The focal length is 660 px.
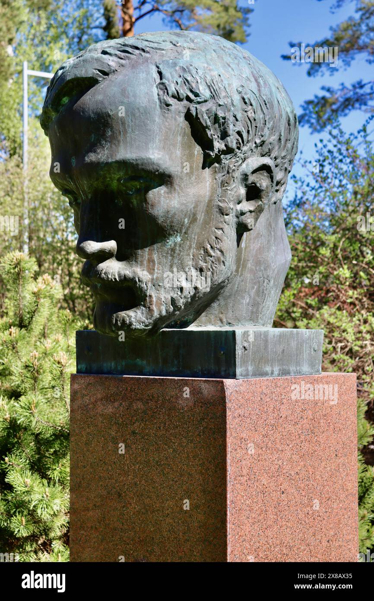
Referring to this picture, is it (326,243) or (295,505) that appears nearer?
(295,505)

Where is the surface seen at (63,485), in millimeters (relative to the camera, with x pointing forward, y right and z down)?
(4289, -802, 1200)

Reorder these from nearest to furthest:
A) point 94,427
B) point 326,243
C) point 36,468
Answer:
point 94,427 < point 36,468 < point 326,243

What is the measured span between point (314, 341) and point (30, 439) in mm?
2180

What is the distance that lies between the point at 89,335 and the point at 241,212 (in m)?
0.89

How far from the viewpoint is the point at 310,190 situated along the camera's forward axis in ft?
22.9

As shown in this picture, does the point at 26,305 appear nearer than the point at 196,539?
No

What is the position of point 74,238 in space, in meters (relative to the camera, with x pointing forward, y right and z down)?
(10.09, -1.71, -0.95)

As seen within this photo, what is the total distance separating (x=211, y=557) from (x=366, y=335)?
4.15 meters

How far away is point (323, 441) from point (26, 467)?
84.2 inches

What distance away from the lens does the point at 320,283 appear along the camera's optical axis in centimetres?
688

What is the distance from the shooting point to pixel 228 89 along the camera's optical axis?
2.65m

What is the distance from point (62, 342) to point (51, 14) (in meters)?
17.5

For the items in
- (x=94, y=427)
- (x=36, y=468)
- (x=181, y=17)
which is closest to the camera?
(x=94, y=427)

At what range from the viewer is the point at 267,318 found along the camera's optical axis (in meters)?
3.07

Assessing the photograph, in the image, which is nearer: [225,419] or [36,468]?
[225,419]

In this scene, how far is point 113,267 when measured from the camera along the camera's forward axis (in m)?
2.63

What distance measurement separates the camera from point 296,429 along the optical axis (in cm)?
267

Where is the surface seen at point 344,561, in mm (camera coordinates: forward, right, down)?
(2875, 684, 1131)

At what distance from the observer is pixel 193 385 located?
249cm

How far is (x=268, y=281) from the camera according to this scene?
9.83 ft

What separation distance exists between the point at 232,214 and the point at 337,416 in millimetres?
1000

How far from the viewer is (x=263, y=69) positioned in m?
2.94
